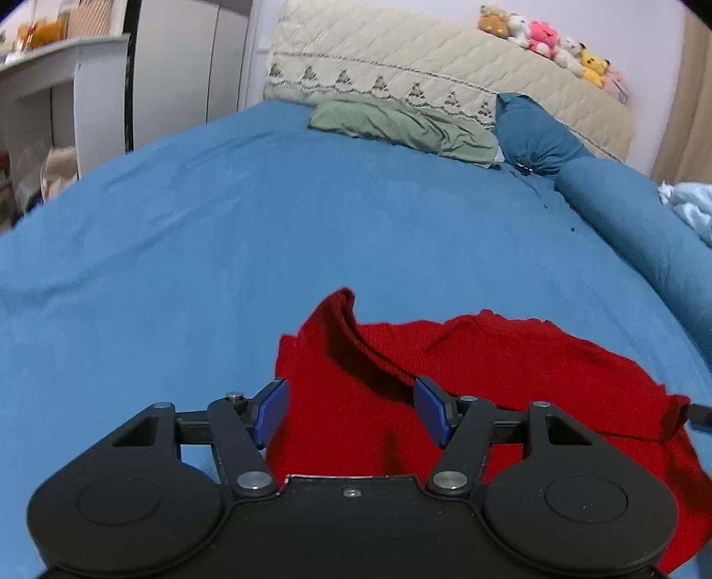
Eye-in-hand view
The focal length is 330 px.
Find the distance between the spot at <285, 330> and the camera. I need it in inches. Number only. 10.6
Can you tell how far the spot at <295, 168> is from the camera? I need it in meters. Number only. 0.588
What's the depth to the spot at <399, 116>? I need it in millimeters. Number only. 937
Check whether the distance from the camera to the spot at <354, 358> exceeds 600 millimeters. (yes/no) No
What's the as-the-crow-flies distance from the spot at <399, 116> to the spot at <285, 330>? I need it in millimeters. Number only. 955
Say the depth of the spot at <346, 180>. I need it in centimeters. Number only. 57.8
